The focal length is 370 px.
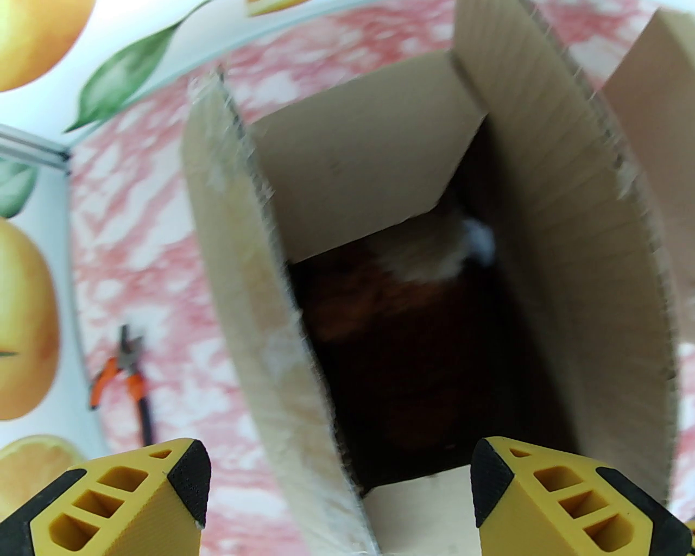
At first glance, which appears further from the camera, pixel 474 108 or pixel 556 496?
pixel 474 108

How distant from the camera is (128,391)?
340 millimetres

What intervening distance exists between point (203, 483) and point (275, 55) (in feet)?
1.247

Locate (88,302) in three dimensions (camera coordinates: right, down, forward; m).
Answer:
(-0.319, 0.028, 0.381)

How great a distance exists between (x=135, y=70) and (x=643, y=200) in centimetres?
49.7

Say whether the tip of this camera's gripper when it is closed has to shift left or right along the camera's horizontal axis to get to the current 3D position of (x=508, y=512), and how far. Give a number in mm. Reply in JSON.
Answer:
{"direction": "right", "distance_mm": 45}

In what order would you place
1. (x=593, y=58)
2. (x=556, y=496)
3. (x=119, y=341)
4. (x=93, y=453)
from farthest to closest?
1. (x=93, y=453)
2. (x=119, y=341)
3. (x=593, y=58)
4. (x=556, y=496)

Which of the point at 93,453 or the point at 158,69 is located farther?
the point at 93,453

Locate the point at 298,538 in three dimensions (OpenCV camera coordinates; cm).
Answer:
(-4.3, 27.4, 31.1)

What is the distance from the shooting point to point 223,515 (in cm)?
33.2

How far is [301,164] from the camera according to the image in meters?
0.145

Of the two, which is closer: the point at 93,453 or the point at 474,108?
the point at 474,108

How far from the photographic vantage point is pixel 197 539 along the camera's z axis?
0.245 feet

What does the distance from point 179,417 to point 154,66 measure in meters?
0.417

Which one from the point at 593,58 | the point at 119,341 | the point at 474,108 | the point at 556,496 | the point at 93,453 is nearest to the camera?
the point at 556,496

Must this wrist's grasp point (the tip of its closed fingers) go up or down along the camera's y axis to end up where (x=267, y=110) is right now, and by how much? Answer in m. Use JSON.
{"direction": "up", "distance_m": 0.211}

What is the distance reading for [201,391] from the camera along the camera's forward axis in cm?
33.6

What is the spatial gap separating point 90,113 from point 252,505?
0.551 metres

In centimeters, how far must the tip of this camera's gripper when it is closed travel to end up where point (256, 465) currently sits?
27.8

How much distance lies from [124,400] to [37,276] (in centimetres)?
24.2

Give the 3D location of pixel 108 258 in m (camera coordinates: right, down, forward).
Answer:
(-0.275, -0.026, 0.371)

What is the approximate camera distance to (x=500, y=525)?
0.221 feet

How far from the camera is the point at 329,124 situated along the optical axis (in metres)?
0.142

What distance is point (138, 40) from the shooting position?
0.293 meters

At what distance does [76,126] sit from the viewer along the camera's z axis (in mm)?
398

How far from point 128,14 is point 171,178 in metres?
0.203

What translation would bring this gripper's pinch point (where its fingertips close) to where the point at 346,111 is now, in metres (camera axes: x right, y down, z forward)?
(0.008, -0.116, 0.049)
